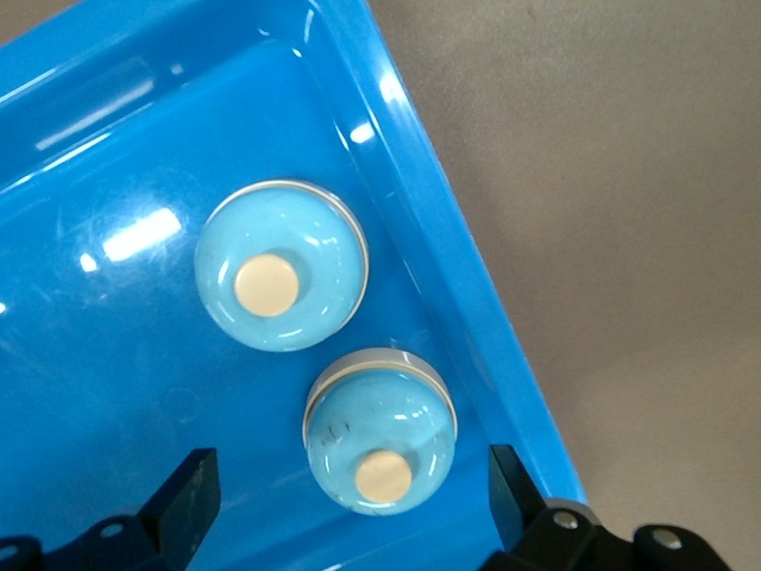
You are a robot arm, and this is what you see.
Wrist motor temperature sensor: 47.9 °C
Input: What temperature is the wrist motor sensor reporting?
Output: The wrist motor sensor is reporting 47.9 °C.
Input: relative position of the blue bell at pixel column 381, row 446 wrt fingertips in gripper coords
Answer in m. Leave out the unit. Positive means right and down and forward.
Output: [0.010, -0.003, -0.001]
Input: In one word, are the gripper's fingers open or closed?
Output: Open
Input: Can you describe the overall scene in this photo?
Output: Two round, glossy, light blue domed objects with knobs on top sit in a shiny blue tray. The tray rests on a plain brownish surface, and two dark gripper fingers reach in from the bottom edge of the view.
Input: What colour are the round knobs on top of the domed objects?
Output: The knobs are cream coloured.
